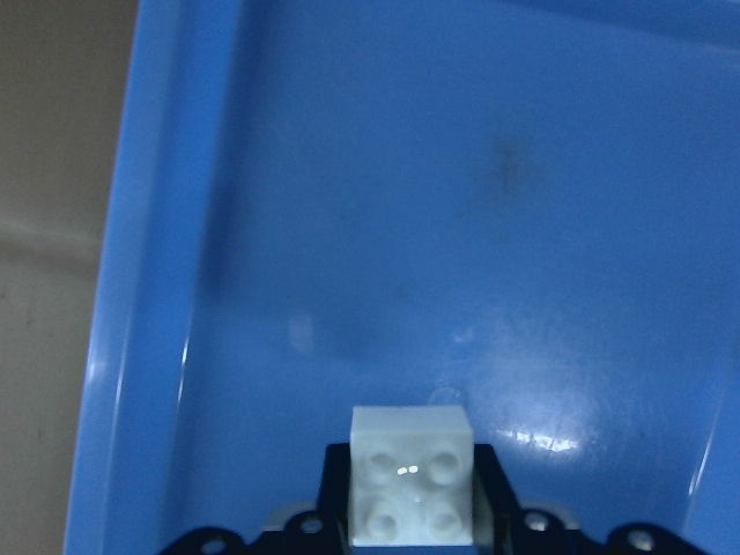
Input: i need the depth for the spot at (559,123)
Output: The spot at (559,123) sits 19.5 centimetres from the camera.
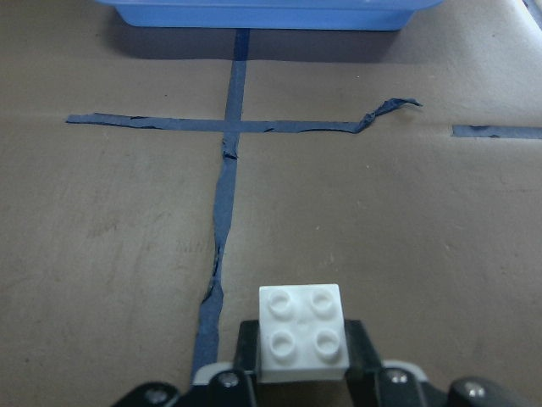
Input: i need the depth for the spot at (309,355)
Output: The spot at (309,355) sits 13.6 centimetres from the camera.
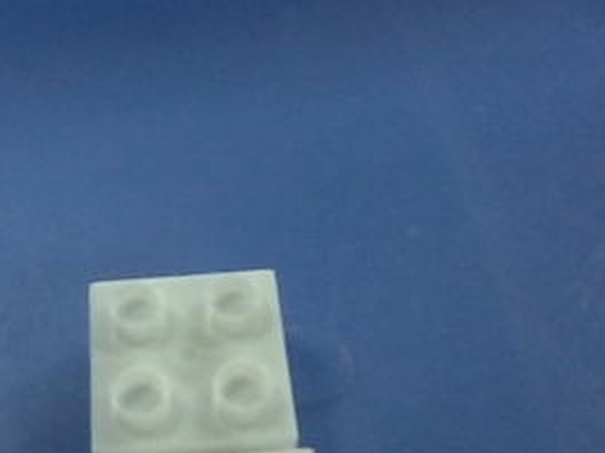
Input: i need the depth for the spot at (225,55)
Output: The spot at (225,55) sits 23.8 centimetres from the camera.
